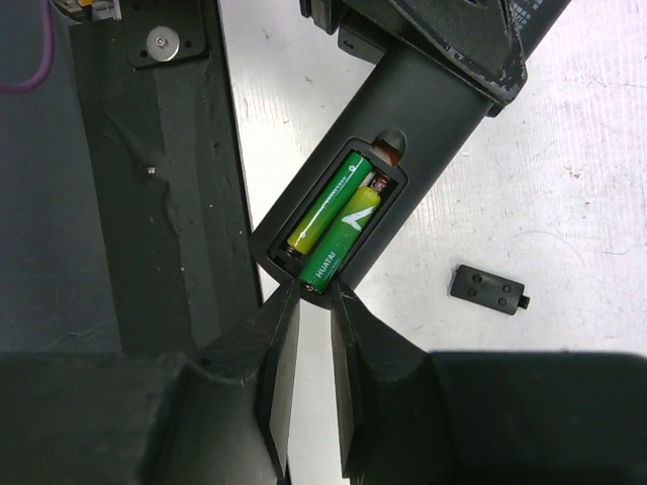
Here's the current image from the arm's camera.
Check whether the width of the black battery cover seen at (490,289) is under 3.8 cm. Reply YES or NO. YES.
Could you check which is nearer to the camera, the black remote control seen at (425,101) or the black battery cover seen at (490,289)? The black remote control.
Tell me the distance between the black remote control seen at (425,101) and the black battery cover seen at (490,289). 217 mm.
